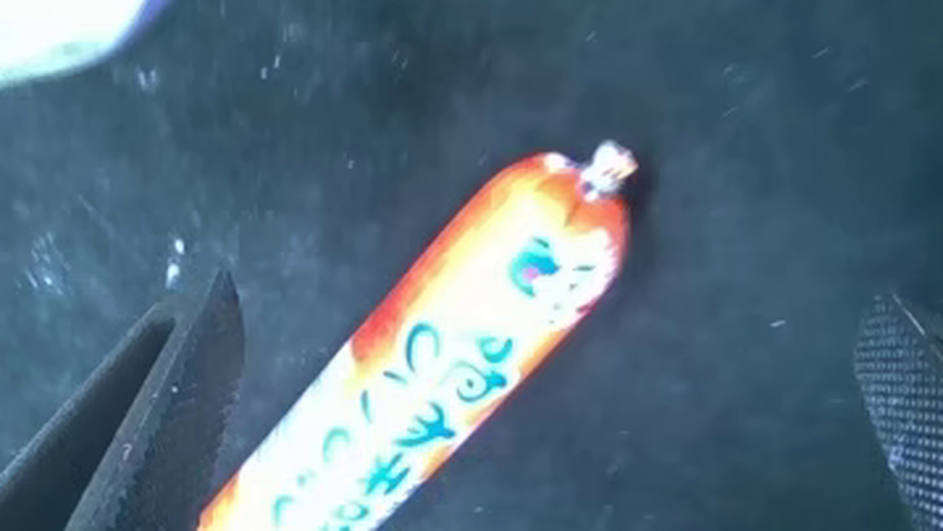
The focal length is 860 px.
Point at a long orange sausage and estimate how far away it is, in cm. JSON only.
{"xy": [518, 266], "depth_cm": 13.4}
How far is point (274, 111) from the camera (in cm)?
15.3
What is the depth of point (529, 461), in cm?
18.0
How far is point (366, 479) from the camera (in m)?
0.156
